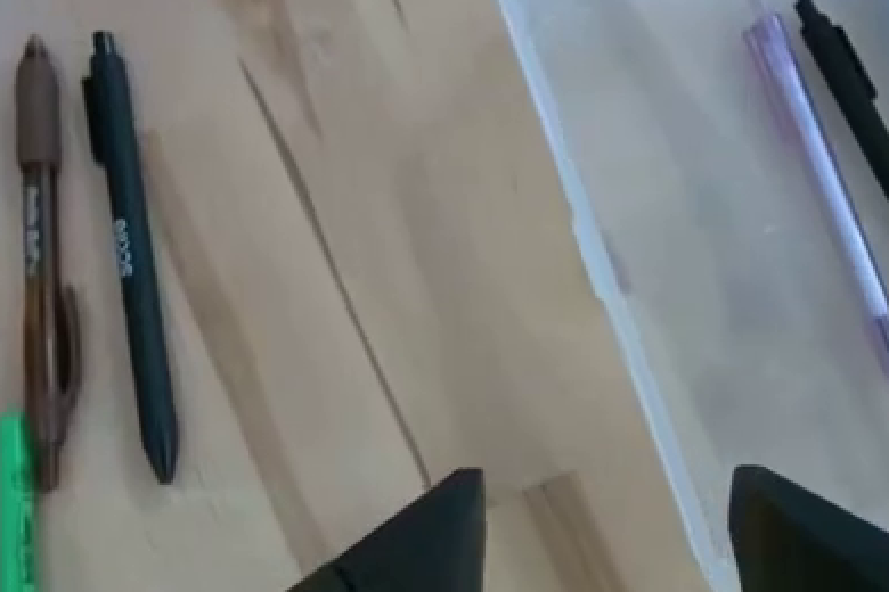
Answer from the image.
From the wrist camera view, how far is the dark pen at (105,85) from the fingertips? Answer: Approximately 22.3 centimetres
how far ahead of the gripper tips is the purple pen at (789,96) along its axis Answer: Approximately 18.4 centimetres
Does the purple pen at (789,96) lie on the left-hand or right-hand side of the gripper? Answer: Right
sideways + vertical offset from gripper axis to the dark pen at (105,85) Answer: Left by 15.2 centimetres / up by 6.2 centimetres
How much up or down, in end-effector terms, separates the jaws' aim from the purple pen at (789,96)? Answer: Up by 5.8 centimetres
